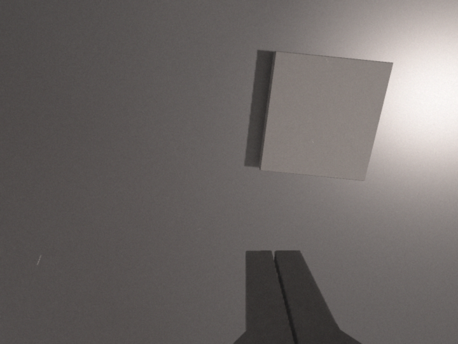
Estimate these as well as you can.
Operator: How distant is the spot at (37, 76) from the gripper fingertips, in inches? Format: JSON
Robot: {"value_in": 14.6}
Operator: Where does the spot at (411, 169) sit, left or right, with respect to the gripper? Format: JSON
Robot: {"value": "right"}
Operator: The box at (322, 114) sits on which side of the fingers, left or right? Format: JSON
Robot: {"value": "right"}
Operator: Where is the box vertically relative to where my hand is pointing, in the wrist camera image, in inches? Format: JSON Positive means up.
Robot: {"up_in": 0.9}
